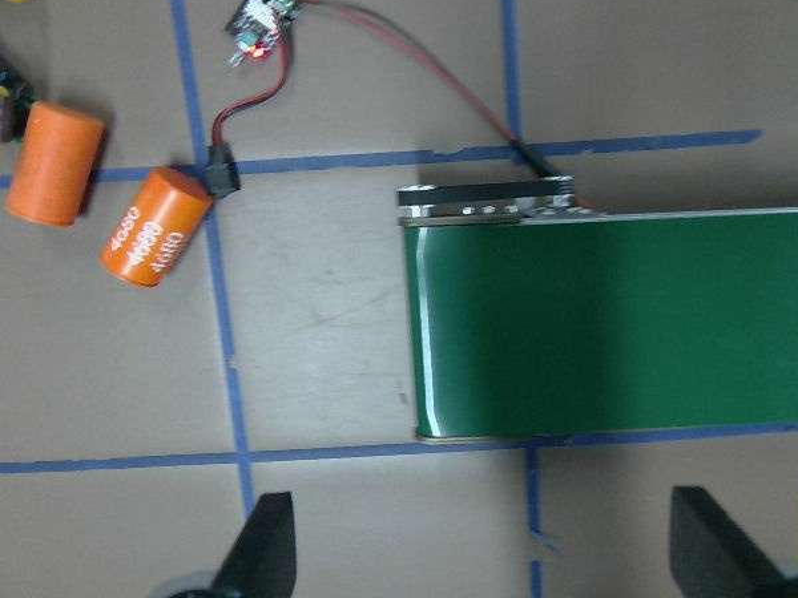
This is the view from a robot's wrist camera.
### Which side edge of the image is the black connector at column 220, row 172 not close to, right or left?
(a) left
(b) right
b

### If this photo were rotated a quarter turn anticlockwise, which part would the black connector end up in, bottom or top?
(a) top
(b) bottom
b

